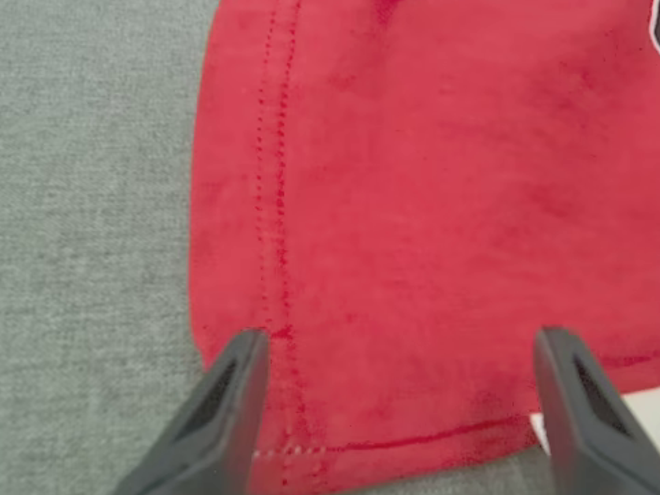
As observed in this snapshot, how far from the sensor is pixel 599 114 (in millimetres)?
185

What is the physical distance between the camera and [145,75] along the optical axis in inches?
7.43

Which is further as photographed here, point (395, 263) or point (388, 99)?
point (388, 99)

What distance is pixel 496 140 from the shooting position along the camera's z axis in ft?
0.54

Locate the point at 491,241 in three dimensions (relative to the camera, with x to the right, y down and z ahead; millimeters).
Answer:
(36, -1, 144)

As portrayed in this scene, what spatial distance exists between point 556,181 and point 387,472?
0.298 feet

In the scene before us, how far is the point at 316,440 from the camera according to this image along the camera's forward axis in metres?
0.10

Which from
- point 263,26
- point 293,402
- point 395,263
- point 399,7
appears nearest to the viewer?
point 293,402

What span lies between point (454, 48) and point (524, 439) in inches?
4.27

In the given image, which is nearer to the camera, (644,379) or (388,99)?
(644,379)

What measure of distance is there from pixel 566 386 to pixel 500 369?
34 millimetres

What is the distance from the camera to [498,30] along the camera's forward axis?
18.9 centimetres

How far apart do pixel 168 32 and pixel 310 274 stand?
116 millimetres

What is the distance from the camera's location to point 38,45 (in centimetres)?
19.9

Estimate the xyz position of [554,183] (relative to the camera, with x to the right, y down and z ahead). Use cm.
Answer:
(5.5, -1.6, 16.1)

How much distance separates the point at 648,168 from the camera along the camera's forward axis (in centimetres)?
17.2

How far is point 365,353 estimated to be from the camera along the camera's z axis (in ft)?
0.39

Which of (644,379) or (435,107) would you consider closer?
(644,379)

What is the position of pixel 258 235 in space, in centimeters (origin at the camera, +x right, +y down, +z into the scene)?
(-1.3, -0.2, 13.1)

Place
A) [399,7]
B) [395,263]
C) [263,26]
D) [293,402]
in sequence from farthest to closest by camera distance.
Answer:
[399,7] → [263,26] → [395,263] → [293,402]

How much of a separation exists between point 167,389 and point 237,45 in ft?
0.26

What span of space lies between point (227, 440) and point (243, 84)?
0.299 ft

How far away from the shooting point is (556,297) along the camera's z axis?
135 millimetres
